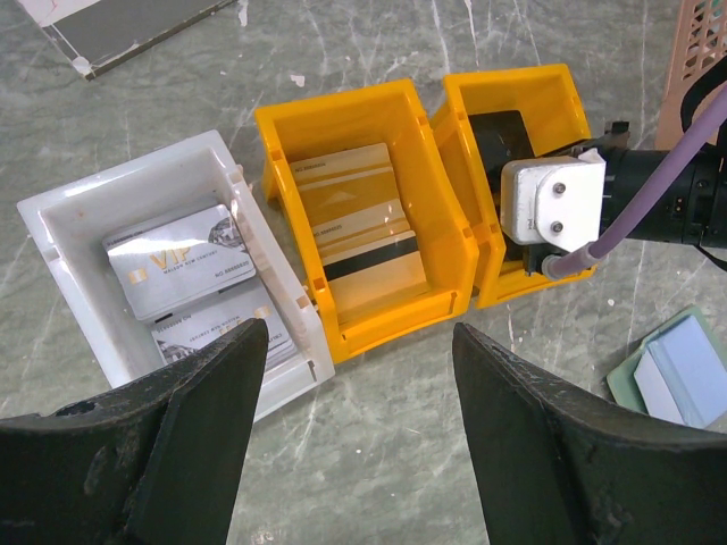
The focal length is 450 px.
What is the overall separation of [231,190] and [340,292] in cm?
11.5

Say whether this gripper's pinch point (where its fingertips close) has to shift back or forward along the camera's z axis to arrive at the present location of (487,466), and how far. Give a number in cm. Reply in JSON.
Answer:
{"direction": "back", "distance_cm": 4.5}

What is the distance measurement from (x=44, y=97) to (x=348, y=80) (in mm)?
240

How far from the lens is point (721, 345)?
464 millimetres

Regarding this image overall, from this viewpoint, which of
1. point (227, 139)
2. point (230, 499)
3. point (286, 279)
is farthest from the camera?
point (227, 139)

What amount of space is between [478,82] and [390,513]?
342mm

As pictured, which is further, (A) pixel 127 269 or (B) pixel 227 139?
(B) pixel 227 139

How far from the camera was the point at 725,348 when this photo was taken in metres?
0.466

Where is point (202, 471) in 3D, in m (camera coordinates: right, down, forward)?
(-0.033, 0.040, 0.091)

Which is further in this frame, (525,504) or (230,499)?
(230,499)

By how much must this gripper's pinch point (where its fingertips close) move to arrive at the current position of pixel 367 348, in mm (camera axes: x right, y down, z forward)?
(2, 35, 181)

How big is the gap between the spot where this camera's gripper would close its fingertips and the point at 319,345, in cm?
15.0

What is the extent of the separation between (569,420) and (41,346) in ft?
1.140

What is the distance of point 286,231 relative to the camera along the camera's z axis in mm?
363

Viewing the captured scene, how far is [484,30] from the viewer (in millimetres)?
451

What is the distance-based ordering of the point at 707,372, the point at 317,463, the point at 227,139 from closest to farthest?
1. the point at 317,463
2. the point at 227,139
3. the point at 707,372

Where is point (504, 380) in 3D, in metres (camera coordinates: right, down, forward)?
(0.030, 0.022, 0.093)

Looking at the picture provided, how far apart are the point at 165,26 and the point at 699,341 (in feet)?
1.890

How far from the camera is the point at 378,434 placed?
0.356 meters

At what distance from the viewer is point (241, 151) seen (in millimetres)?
363

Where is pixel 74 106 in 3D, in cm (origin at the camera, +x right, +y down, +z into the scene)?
(-21.9, -12.9, 33.5)

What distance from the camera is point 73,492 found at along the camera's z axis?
0.181 ft

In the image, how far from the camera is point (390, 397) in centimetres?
36.3

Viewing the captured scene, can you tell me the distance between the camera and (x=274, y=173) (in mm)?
292

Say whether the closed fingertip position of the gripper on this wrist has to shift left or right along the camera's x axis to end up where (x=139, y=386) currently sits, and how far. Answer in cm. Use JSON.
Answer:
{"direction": "left", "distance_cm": 4.6}

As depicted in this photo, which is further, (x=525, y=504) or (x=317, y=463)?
(x=317, y=463)

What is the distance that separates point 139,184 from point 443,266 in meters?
0.221
